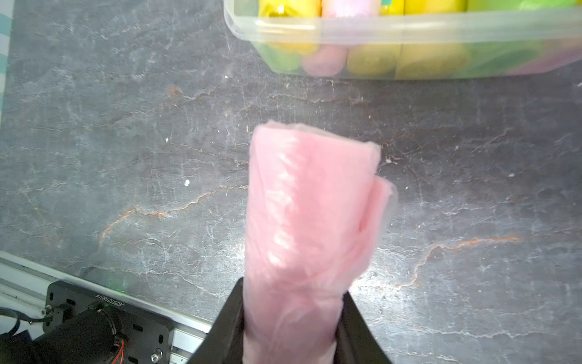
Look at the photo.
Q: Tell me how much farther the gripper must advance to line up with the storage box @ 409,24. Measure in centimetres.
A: 9.5 centimetres
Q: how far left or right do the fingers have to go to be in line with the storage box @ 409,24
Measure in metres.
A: 0.078 metres to the right
